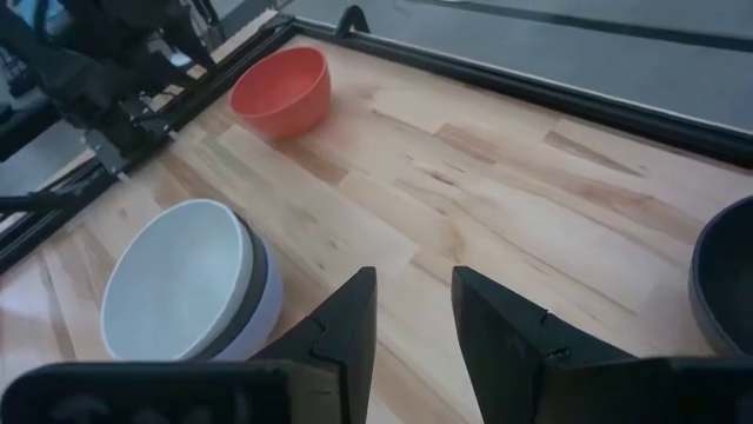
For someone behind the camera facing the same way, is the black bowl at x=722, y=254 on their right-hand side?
yes
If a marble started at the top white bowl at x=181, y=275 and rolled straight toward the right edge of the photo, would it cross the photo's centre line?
yes
